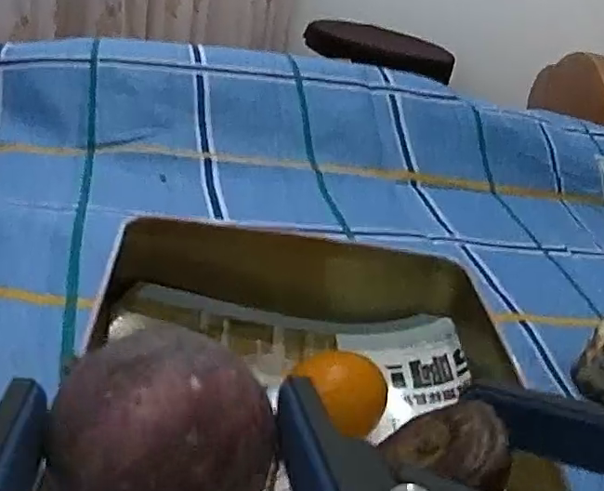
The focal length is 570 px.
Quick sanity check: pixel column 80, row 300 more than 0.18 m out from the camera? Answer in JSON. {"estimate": true}
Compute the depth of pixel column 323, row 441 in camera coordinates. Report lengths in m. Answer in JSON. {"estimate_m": 0.097}
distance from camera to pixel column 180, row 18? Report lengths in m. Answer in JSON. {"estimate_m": 1.655}
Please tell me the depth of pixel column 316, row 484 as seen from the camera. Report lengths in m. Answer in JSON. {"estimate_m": 0.089}
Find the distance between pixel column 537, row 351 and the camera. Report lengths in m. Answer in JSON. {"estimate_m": 0.280}
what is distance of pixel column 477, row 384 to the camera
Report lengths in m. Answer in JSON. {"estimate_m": 0.156}
